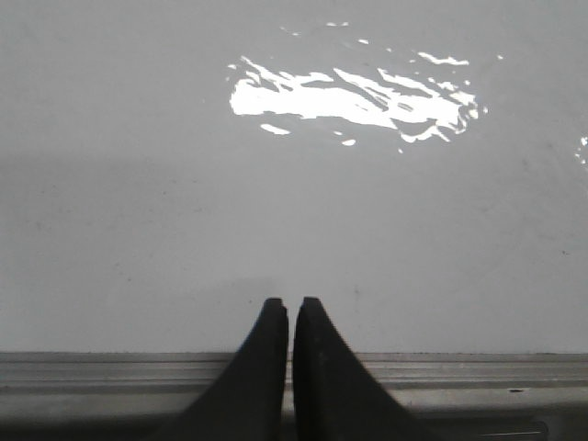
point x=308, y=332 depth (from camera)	0.093 m
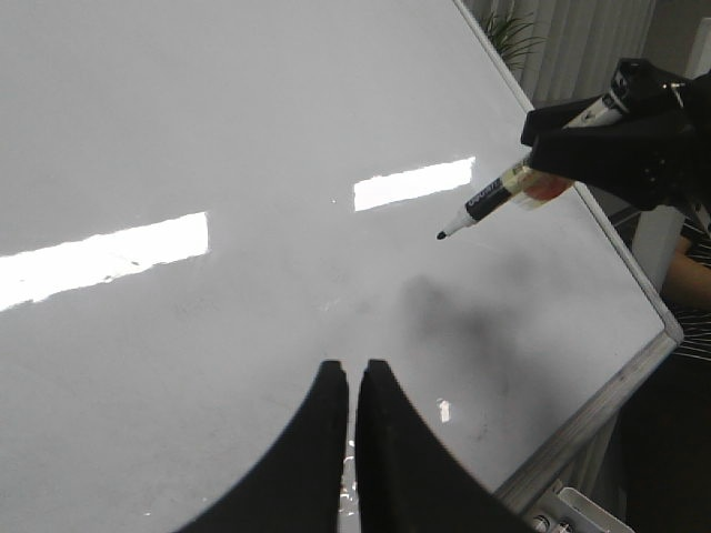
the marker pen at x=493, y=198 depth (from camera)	0.326 m
